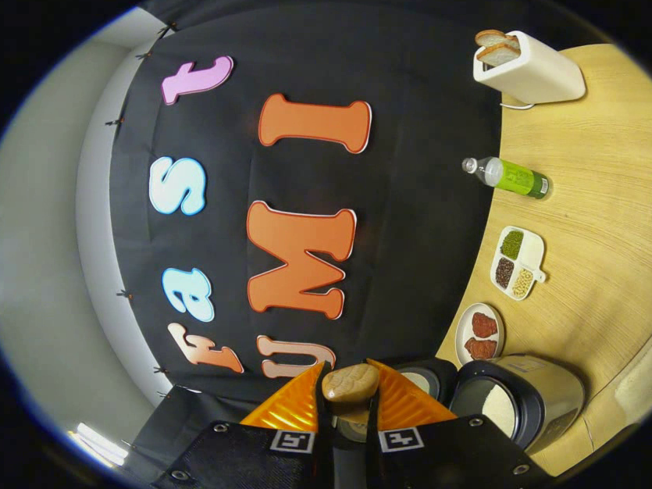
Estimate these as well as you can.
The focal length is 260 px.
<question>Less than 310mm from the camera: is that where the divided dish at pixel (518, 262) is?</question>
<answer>No.</answer>
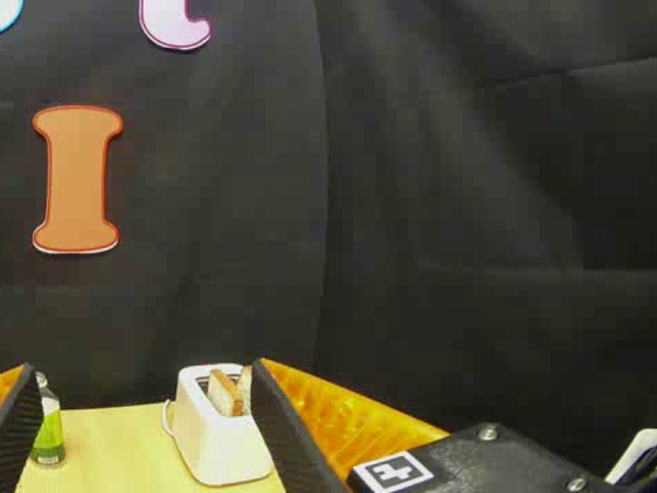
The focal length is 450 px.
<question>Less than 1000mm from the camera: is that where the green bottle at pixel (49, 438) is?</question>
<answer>Yes.</answer>
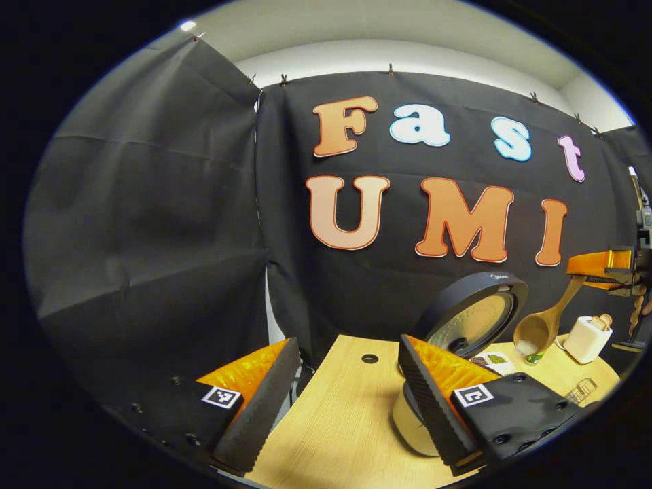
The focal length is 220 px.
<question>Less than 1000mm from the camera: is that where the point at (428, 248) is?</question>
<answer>Yes.</answer>
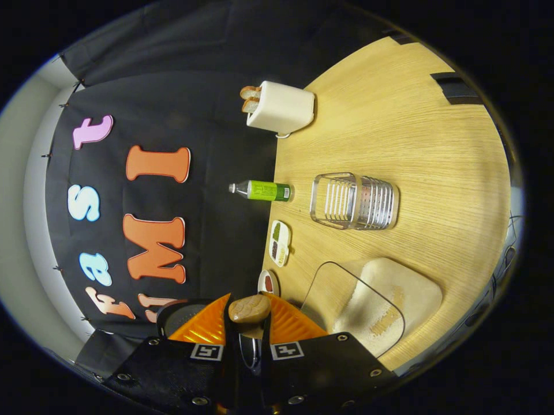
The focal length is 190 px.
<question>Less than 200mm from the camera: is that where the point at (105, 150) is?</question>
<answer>No.</answer>
